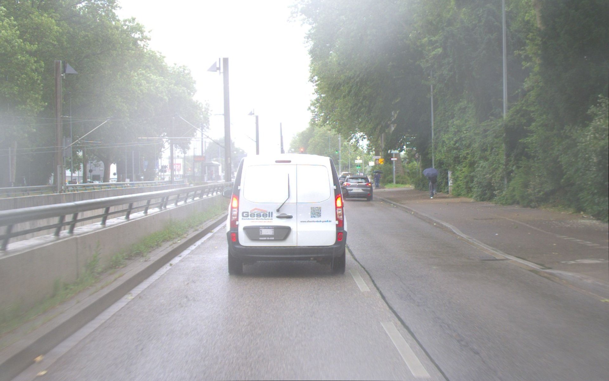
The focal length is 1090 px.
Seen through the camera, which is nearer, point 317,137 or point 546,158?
point 317,137

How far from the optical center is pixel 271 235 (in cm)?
1500

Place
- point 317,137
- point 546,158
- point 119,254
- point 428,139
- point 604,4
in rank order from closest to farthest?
point 317,137
point 119,254
point 604,4
point 546,158
point 428,139

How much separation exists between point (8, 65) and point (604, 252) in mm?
65350

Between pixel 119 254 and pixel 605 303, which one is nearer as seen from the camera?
pixel 605 303

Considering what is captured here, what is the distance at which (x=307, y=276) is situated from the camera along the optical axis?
15.9m

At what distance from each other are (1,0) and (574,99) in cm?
5718

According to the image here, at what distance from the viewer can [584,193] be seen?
33.7m

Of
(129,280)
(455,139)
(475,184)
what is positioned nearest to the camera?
(129,280)

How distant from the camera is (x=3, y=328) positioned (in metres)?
9.35

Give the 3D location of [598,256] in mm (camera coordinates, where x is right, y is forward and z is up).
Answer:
(5243, 19233, -1230)

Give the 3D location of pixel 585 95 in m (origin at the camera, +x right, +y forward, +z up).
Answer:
(8.15, 31.32, 2.61)

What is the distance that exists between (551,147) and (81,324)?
30295mm

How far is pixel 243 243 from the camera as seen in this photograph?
15.1m

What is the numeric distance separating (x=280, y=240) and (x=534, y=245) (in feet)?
29.7

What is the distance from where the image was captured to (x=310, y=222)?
15.0m

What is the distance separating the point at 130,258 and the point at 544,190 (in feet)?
85.5

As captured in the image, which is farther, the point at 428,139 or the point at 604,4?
the point at 428,139

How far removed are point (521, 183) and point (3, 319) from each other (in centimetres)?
3428

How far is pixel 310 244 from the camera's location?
14999mm

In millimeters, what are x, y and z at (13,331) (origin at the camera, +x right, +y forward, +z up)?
(-2435, 9151, -1209)

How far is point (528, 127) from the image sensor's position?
43.2 m

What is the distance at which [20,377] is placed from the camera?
801 centimetres
